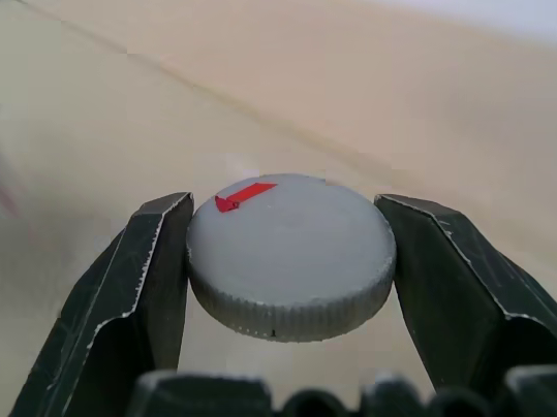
From this photo, how wide is the lid?
(A) 4.2 cm
(B) 2.4 cm
-> (A)
Say the depth of the lid.
(A) 8.3 cm
(B) 0.9 cm
(C) 3.9 cm
(D) 1.8 cm
-> (A)
